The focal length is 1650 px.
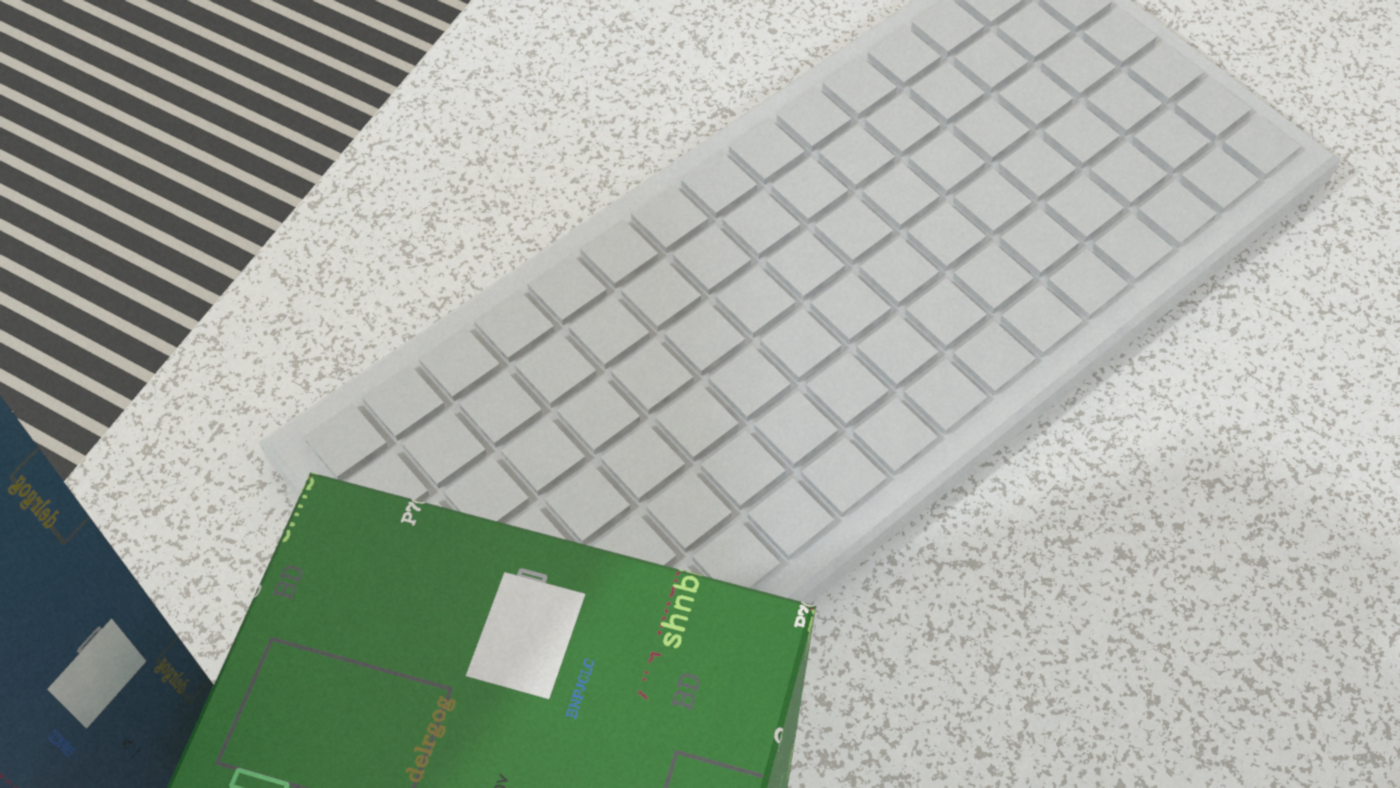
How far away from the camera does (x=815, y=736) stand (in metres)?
0.421

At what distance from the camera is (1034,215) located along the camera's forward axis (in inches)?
18.97

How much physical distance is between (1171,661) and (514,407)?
7.35 inches

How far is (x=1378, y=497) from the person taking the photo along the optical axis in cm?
45.5

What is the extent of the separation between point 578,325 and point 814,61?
0.437ft

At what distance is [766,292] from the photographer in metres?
0.468

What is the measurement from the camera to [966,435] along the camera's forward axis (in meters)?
0.449

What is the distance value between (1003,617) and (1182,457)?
72mm

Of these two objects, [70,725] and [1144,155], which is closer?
[70,725]

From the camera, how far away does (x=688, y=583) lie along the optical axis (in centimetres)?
22.0

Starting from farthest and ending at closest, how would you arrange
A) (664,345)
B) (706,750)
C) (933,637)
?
(664,345) → (933,637) → (706,750)

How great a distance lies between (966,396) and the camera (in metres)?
0.452

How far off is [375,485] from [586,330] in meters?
0.073

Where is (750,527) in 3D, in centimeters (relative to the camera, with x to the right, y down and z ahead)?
(1.3, 3.5, 43.5)

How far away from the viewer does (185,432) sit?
0.465 meters

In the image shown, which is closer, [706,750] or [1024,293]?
[706,750]

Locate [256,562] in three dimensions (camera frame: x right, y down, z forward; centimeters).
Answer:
(-12.0, 4.5, 44.6)

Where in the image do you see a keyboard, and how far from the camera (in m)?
[832, 297], 0.468 m
